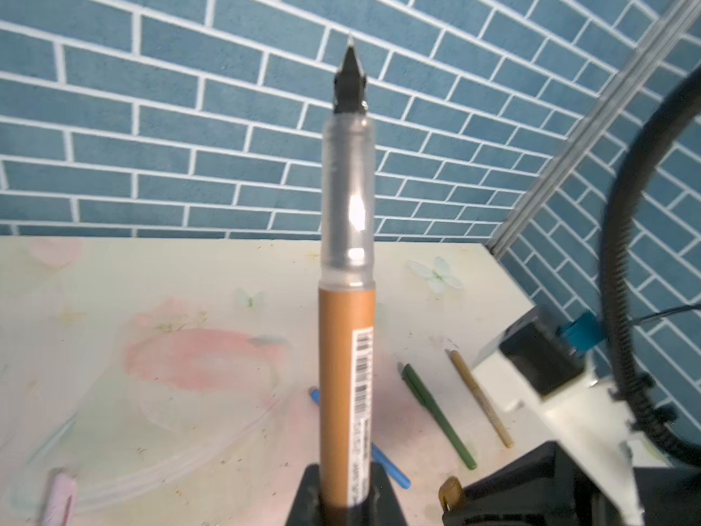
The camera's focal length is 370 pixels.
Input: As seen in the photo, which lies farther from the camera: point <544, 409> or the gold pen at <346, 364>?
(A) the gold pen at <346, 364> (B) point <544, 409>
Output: B
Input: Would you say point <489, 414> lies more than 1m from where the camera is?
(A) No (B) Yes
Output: A
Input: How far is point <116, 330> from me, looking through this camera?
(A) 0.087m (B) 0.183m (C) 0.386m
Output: C
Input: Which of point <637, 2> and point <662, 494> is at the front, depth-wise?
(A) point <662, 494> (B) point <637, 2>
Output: A
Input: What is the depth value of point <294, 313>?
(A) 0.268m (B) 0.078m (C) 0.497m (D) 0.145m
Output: C
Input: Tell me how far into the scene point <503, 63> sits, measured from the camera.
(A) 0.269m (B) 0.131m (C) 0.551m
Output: C
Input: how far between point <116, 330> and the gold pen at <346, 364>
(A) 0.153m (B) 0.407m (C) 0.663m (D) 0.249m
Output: B
